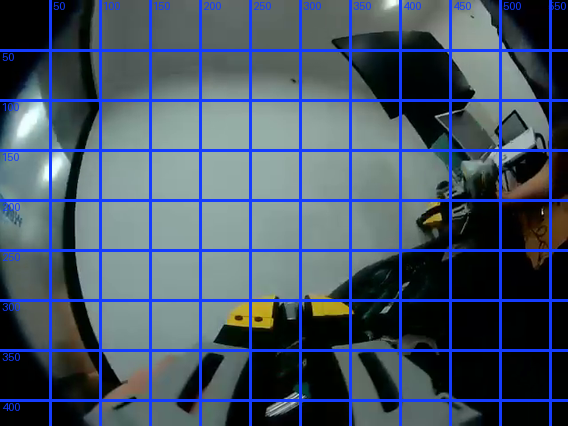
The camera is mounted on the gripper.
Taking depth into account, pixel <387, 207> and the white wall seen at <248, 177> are 36.9 inches apart.
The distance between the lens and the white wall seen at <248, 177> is 33.0 inches.
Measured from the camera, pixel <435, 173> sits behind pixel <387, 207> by 17.0 inches.
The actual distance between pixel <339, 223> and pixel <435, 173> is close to 64.4 inches.
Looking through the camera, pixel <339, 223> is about 36.7 inches away.
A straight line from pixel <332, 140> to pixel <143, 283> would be 53.0 inches long.
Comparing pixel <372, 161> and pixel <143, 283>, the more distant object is pixel <372, 161>.
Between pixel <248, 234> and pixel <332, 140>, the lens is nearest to pixel <248, 234>.
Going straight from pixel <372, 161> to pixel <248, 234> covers 45.0 inches.
